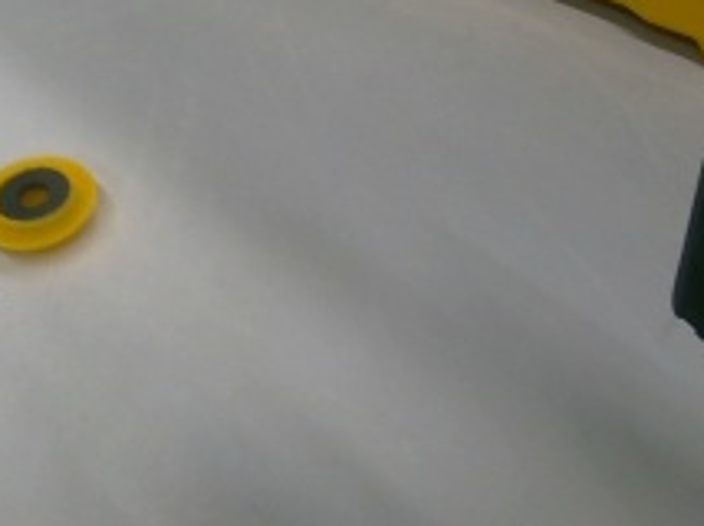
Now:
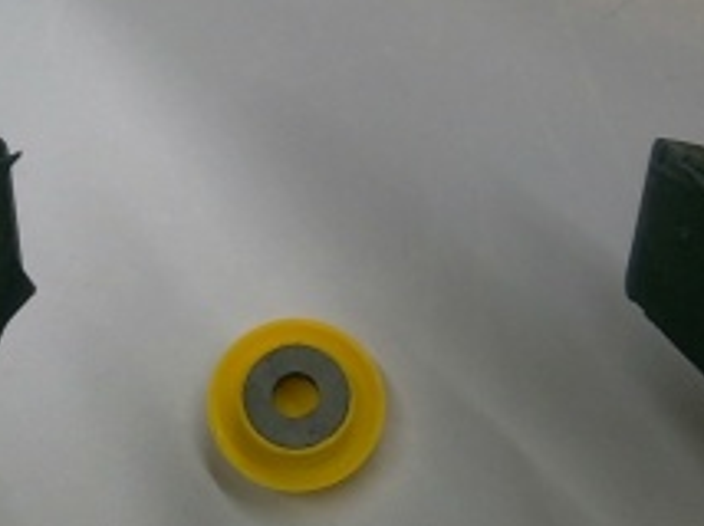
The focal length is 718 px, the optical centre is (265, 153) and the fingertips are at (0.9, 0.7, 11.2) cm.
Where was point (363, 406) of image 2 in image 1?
[80, 197]
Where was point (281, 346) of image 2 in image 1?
[26, 169]
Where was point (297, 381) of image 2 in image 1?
[35, 189]
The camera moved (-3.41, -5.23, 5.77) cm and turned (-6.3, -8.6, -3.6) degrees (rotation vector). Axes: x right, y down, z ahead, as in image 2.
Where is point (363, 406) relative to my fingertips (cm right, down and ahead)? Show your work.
Match in image 1: (80, 197)
Lens distortion: small
Corrected for the turn = (80, 197) rotated by (6.3, 8.6, 3.6) degrees = (192, 110)
Shift in y = 110 − 406 = -296 px
Pixels from centre = 110 − 153 = -43 px
Depth = (focal length × move down − pixels from centre × move ahead) / shift = (718 × (-5.23) − (-43) × 5.77) / (-296) = (-3755.14 − (-248.11)) / (-296) = -3507.03 / (-296) = 11.8 cm
Right of the camera = (x − centre x) × depth / focal length = (363 − 265) × 11.8 / 718 = 1.6 cm
Down from the camera = (y − centre y) × depth / focal length = (406 − 153) × 11.8 / 718 = 4.2 cm
Offset = (right, down, depth) − fingertips = (1.6, 4.2, 11.8) − (0.9, 0.7, 11.2) = (0.7, 3.5, 0.6) cm
Would the fingertips close on that exact spot? no
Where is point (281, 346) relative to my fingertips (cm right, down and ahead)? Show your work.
Match in image 1: (26, 169)
Lens distortion: small
Corrected for the turn = (26, 169) rotated by (6.3, 8.6, 3.6) degrees = (142, 79)
Shift in y = 79 − 346 = -267 px
Pixels from centre = 79 − 153 = -74 px
Depth = (focal length × move down − pixels from centre × move ahead) / shift = (718 × (-5.23) − (-74) × 5.77) / (-267) = (-3755.14 − (-426.98)) / (-267) = -3328.16 / (-267) = 12.5 cm
Right of the camera = (x − centre x) × depth / focal length = (281 − 265) × 12.5 / 718 = 0.3 cm
Down from the camera = (y − centre y) × depth / focal length = (346 − 153) × 12.5 / 718 = 3.4 cm
Offset = (right, down, depth) − fingertips = (0.3, 3.4, 12.5) − (0.9, 0.7, 11.2) = (-0.6, 2.7, 1.3) cm
Would the fingertips close on that exact spot? no
